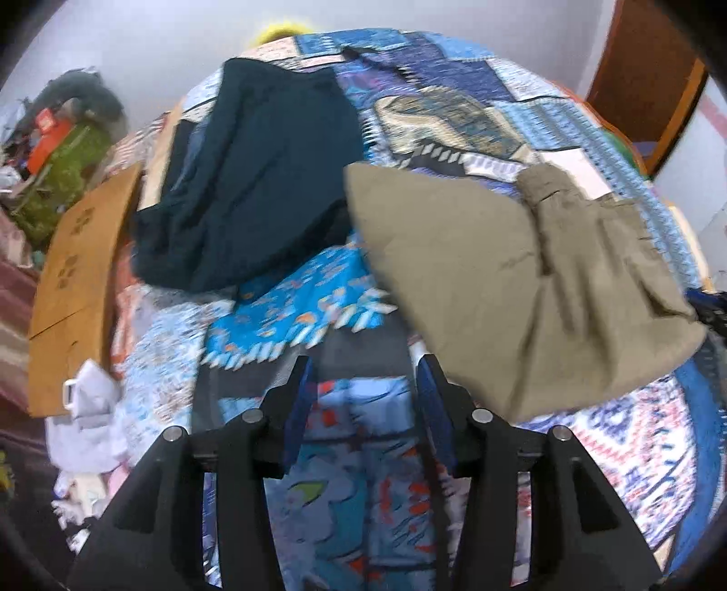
Can you tell how far the surface at (462, 263) is from the camera? Report lengths in meters.
0.133

Now find how far the surface at (313, 171) is from the surface at (328, 296). Report lengths in meters.
0.154

At what distance from the camera does the surface at (313, 171) appear? Report lengths in meters.
0.256

I'm trying to figure out if the surface at (567, 112) or the surface at (195, 164) is closer to the camera. Which?
surface at (195, 164)

Tell me how far into the scene the surface at (328, 296) sits, measured from the camera. Report lengths in meters.
0.168

Need the closer of the surface at (131, 324) and the surface at (212, 237) to the camera.
surface at (212, 237)

